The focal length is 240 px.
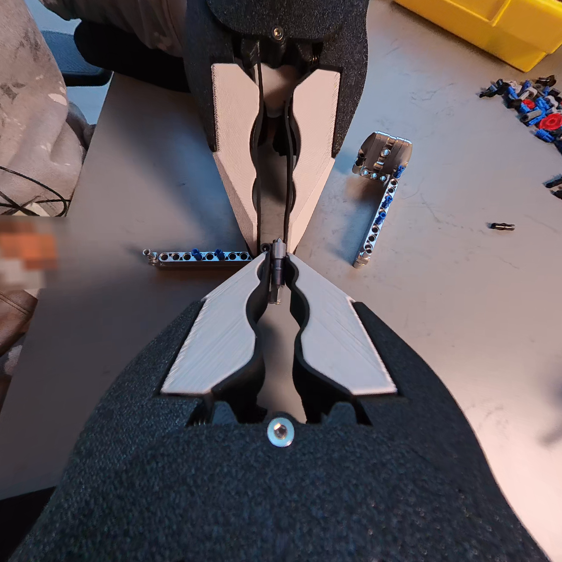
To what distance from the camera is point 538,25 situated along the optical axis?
0.722ft

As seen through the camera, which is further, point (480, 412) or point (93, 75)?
point (93, 75)

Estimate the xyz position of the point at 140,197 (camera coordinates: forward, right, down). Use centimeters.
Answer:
(20.1, -12.0, -7.1)

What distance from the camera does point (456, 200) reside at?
0.20m

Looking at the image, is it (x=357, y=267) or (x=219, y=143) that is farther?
(x=357, y=267)

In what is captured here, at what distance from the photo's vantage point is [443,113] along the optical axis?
0.24m

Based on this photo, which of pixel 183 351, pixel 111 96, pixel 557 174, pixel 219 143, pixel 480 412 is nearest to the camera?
pixel 183 351

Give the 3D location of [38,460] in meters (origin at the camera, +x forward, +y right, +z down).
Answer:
(0.141, -0.145, 0.107)

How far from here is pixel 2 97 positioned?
0.17m

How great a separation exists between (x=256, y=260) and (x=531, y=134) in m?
0.31

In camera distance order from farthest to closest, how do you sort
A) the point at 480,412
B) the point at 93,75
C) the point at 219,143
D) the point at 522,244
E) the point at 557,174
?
the point at 93,75, the point at 557,174, the point at 522,244, the point at 480,412, the point at 219,143

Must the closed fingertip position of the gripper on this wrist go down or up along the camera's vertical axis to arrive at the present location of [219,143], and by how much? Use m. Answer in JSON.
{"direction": "up", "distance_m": 0.062}

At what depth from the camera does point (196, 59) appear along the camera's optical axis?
0.12m

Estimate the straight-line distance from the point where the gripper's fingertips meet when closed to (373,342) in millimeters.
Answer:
88

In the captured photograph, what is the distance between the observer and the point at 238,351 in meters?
0.07

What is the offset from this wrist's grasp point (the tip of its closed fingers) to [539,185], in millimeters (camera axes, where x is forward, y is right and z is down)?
(58, 231, -71)

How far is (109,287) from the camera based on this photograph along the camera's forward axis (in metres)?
0.18

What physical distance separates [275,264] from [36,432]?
18.0cm

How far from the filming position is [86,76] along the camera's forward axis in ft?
1.03

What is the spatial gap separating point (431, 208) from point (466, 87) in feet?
0.54

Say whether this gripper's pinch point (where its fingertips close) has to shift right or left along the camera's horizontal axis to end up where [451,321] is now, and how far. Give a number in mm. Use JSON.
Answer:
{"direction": "right", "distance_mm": 124}

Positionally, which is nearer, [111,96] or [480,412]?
[480,412]

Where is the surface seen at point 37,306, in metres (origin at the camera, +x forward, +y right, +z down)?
(0.170, -0.176, 0.019)

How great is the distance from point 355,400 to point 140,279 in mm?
174

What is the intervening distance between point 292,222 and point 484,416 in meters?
0.17

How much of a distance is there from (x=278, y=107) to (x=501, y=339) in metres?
0.22

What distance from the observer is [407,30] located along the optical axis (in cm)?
28.1
